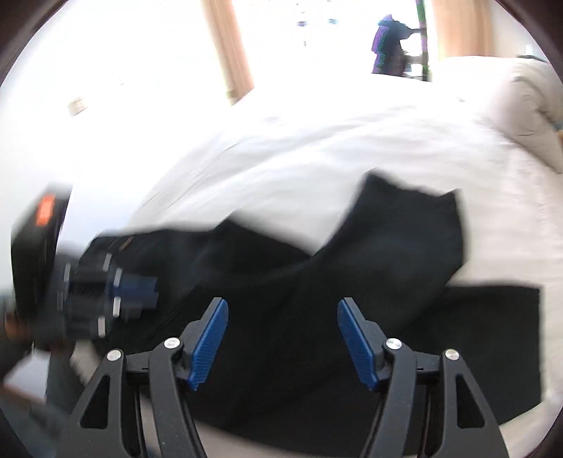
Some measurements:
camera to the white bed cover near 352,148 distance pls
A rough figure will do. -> 38 centimeters
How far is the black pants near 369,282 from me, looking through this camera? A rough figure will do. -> 22 centimeters
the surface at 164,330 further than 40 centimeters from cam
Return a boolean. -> false
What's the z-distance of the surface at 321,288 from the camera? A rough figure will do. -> 23 centimeters
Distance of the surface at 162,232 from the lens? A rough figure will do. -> 33 centimeters
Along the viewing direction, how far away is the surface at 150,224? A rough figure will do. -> 35 centimeters
